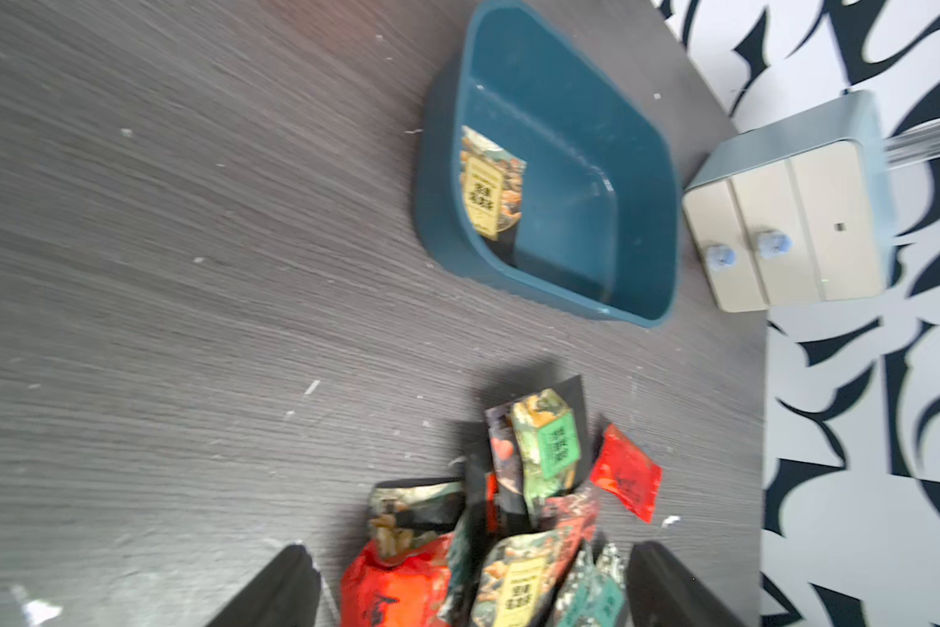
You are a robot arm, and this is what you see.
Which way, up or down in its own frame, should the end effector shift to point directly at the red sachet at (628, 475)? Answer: down
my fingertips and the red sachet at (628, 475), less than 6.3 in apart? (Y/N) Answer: N
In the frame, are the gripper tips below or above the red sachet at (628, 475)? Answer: below
